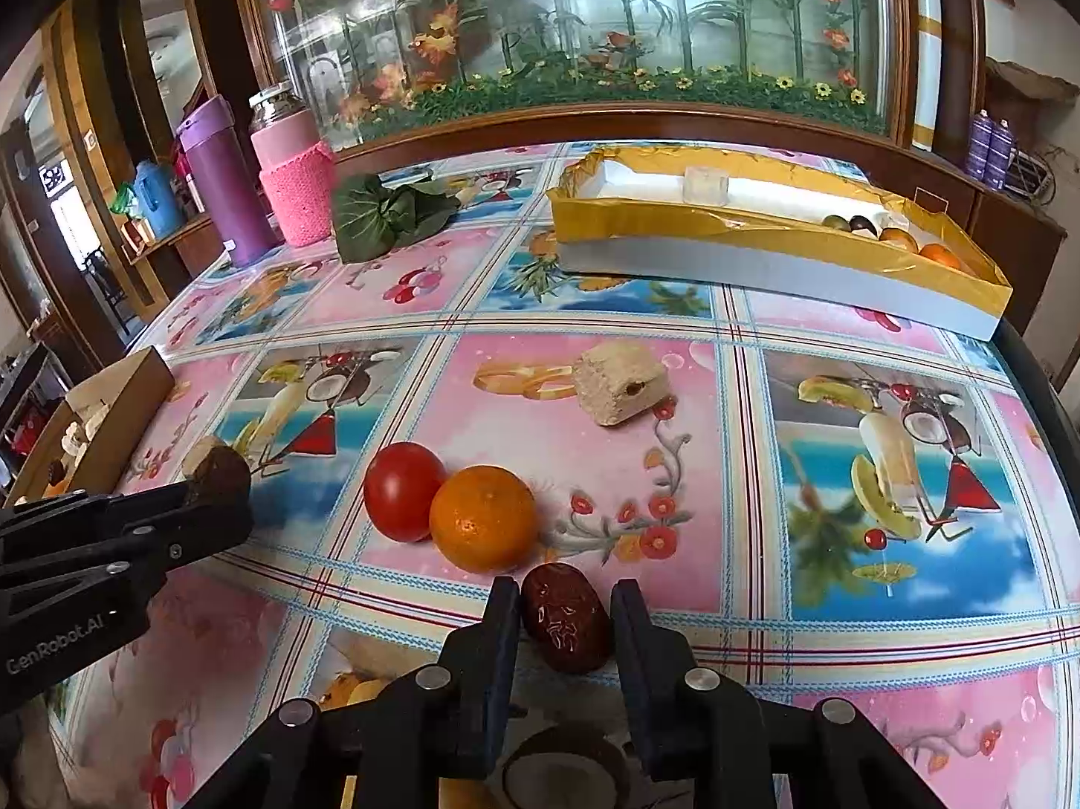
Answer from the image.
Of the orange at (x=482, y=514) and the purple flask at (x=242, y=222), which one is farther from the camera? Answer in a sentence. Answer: The purple flask lies farther out.
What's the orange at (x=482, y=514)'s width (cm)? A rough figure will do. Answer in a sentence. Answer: I'd put it at 3 cm.
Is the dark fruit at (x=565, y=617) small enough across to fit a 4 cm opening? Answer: yes
